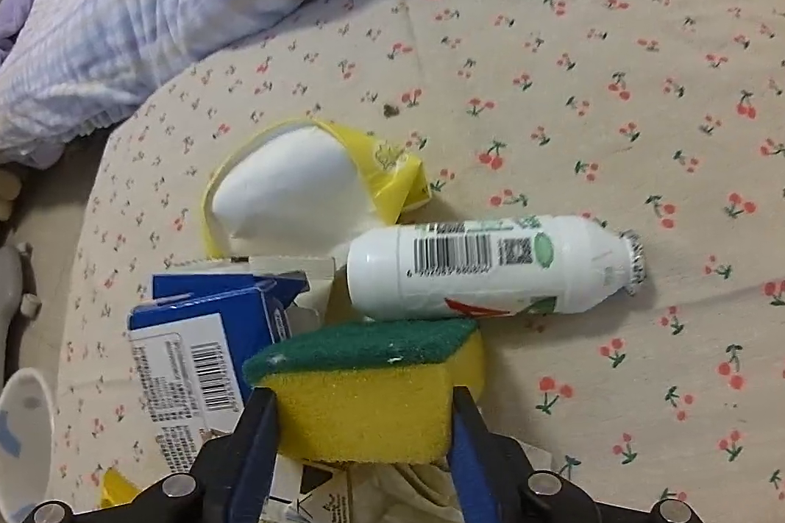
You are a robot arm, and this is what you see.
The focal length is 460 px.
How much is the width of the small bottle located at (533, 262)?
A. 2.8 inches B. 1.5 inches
B. 1.5 inches
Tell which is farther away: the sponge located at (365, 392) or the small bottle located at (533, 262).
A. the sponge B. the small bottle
B. the small bottle
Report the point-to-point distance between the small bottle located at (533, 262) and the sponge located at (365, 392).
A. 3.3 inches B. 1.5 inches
A. 3.3 inches
